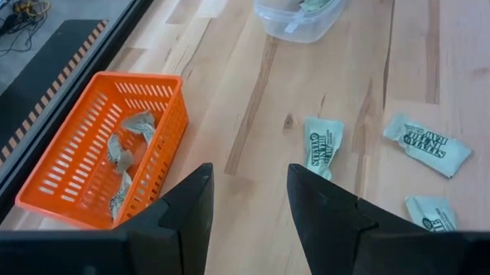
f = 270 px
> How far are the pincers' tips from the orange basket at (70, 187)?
0.238 m
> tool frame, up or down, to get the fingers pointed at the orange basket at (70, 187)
down
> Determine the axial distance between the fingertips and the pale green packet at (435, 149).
0.103 m
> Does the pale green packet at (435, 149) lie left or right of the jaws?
right
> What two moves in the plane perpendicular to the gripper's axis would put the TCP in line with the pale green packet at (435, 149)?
right 0.161 m, then down 0.035 m
